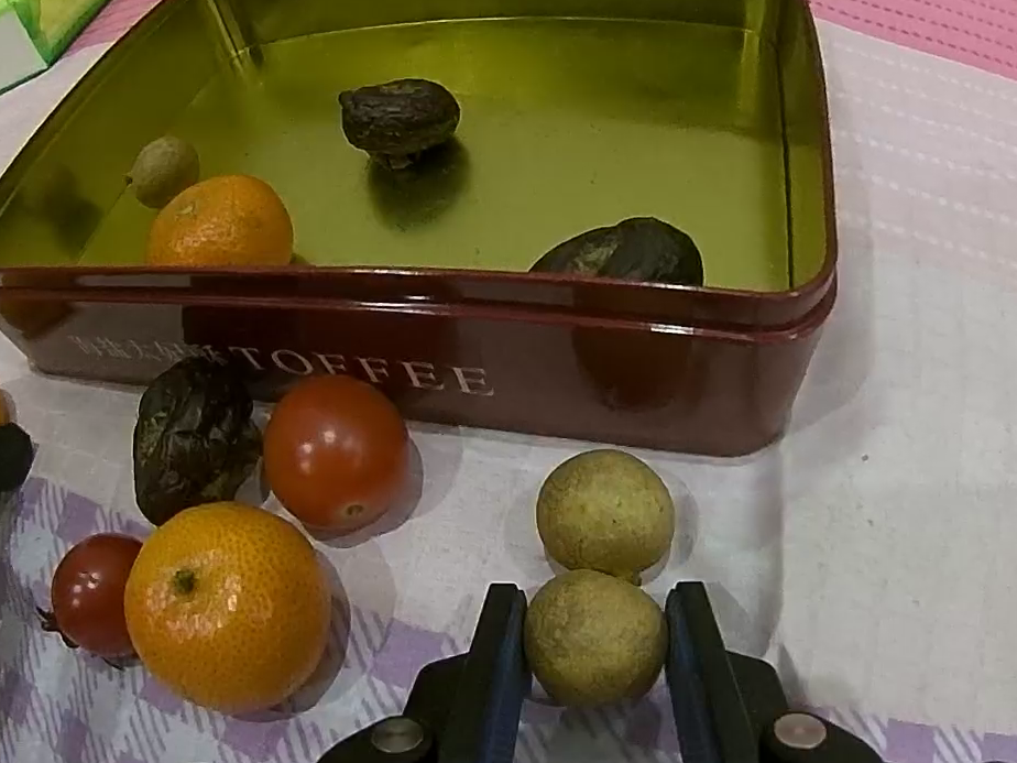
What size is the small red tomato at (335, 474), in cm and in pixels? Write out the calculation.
True size ≈ 3.0 cm
Endpoints: (335, 375), (335, 530)
Apparent size = 530 - 375 = 155 px
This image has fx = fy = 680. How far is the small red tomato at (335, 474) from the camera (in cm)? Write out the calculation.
Depth = focal length × true size / apparent size = 680 × 3.0 / 155 = 13.2 cm
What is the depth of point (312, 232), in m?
0.182
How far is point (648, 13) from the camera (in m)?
0.218
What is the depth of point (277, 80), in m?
0.227
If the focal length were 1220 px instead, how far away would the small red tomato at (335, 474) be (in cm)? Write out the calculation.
Depth = focal length × true size / apparent size = 1220 × 3.0 / 155 = 23.6 cm
